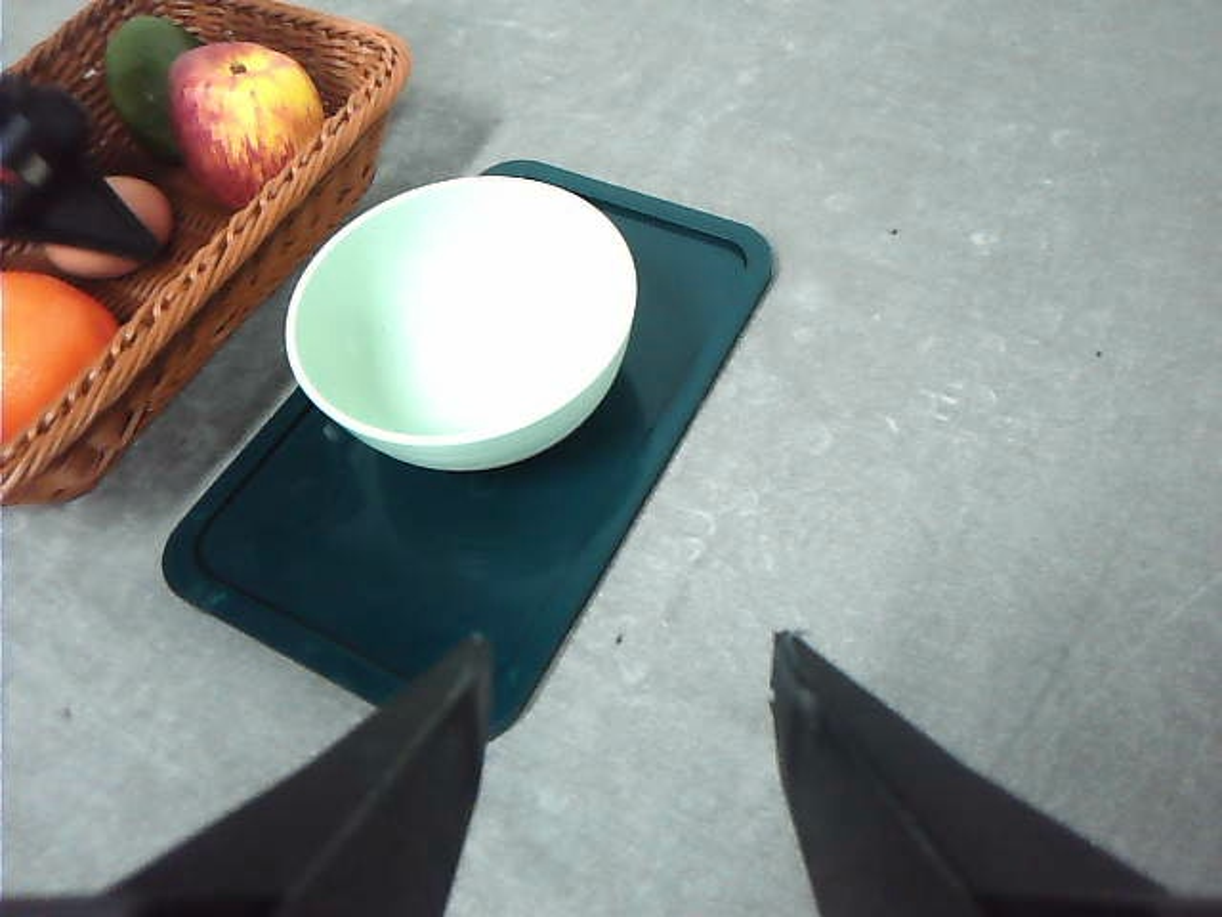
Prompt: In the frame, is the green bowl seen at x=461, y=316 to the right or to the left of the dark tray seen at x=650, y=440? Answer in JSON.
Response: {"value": "left"}

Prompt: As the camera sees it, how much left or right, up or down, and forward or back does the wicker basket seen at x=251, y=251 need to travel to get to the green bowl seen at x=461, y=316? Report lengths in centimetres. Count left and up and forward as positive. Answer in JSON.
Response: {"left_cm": -8, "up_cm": -2, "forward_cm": 2}

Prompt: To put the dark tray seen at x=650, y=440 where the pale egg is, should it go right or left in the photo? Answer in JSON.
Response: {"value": "left"}

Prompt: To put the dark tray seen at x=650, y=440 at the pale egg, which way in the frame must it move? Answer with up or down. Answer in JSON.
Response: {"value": "up"}

